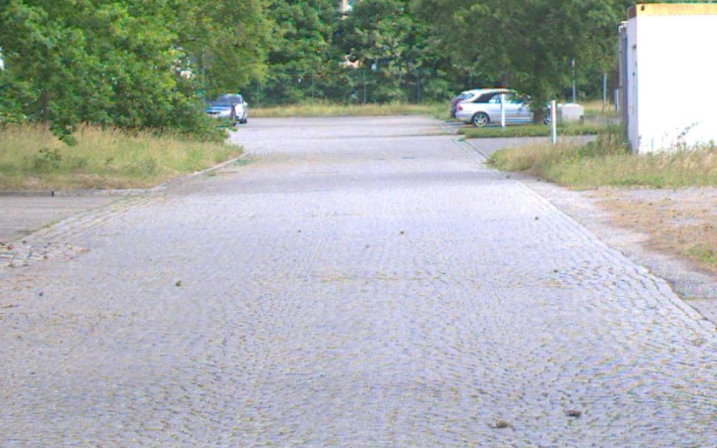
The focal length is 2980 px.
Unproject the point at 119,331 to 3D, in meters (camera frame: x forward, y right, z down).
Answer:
(19.66, -1.56, 0.70)

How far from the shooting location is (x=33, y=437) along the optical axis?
1373 centimetres

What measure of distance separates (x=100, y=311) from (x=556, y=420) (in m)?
7.81

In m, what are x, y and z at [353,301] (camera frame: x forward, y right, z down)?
(21.78, -0.03, 0.56)

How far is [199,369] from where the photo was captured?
1663 centimetres

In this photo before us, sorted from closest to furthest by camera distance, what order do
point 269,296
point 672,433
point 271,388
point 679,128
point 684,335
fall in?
point 672,433, point 271,388, point 684,335, point 269,296, point 679,128

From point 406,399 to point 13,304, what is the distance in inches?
331

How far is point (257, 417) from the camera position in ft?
46.9

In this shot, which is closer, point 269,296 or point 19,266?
point 269,296

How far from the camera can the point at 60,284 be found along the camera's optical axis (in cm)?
2462

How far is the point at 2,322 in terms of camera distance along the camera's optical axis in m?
20.6

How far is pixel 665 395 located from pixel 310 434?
2231 millimetres

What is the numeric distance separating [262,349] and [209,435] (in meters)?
4.36

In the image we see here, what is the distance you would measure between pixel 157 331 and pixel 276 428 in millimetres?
5561

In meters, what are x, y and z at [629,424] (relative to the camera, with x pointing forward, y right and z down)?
(13.86, 1.26, 0.93)

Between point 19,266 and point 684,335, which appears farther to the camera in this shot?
point 19,266

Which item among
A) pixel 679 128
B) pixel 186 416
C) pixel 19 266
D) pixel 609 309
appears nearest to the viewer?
pixel 186 416

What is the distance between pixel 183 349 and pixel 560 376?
9.56 ft

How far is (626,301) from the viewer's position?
70.0 ft

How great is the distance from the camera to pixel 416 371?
16.3 metres

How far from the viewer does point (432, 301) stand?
2165 cm

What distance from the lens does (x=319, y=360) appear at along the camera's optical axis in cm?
1703

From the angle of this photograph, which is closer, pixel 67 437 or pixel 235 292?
pixel 67 437
